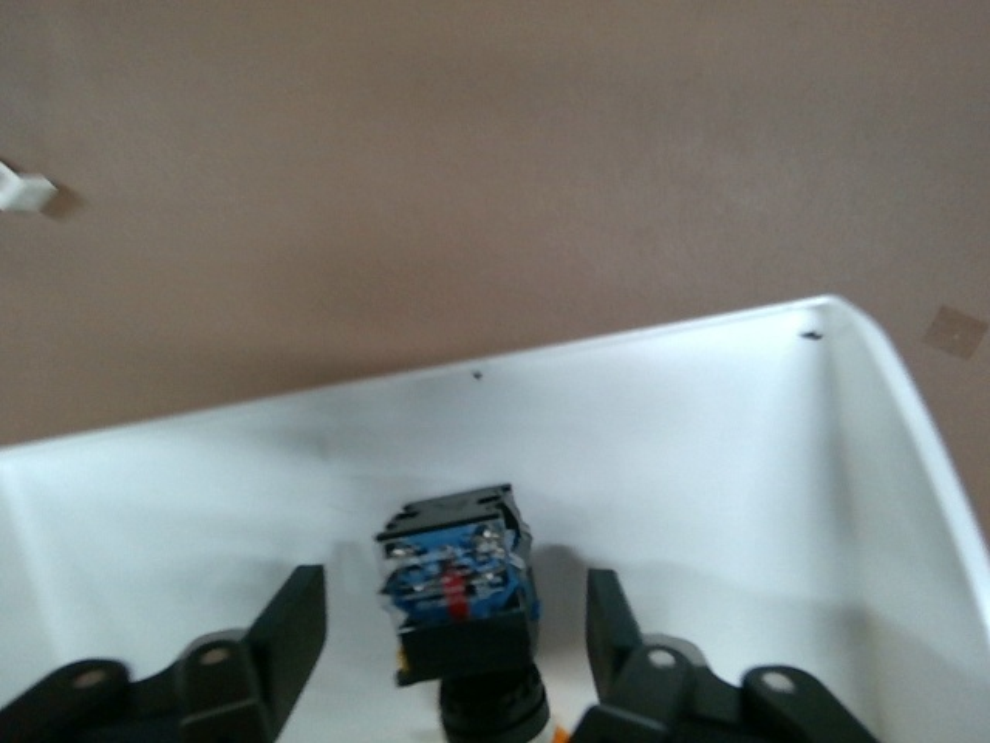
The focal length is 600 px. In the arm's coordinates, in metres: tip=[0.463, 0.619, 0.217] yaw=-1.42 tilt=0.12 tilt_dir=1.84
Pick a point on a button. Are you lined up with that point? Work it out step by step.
Button: pixel (457, 581)
Spot straight below the gripper: (459, 591)
Error right in the picture ≈ 0.000 m
Error up in the picture ≈ 0.004 m
Picture right, in the arm's axes = (cos(yaw), sin(yaw)) = (cos(-1.42), sin(-1.42)) = (0.150, -0.989)
Picture up, in the arm's axes = (-sin(yaw), cos(yaw)) = (0.989, 0.150)
Move = error right · picture right + error up · picture up = 0.000 · (0.150, -0.989) + 0.004 · (0.989, 0.150) = (0.004, 0.001) m
New position = tip + move = (0.463, 0.619) + (0.004, 0.001) = (0.467, 0.620) m
Distance to move = √(0.004² + 0.001²) = 0.004 m
Lined up (within 0.02 m)? 0.004 < 0.02, so yes
